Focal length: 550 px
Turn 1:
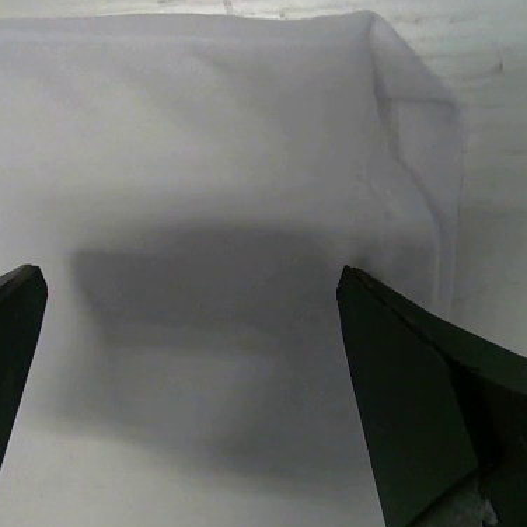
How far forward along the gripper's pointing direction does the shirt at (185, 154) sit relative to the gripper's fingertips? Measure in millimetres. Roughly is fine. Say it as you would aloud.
thirty millimetres
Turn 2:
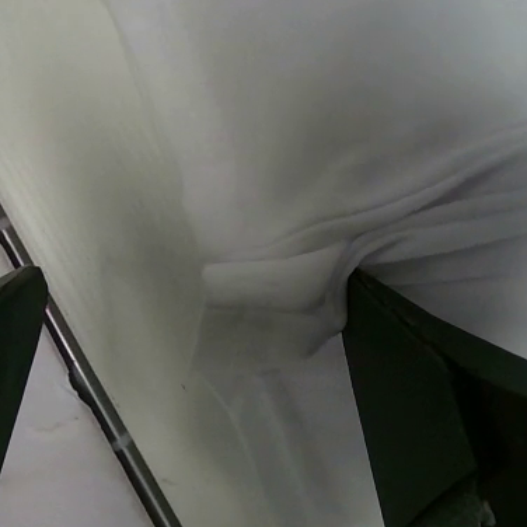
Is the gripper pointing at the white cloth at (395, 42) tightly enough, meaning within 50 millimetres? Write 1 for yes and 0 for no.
0
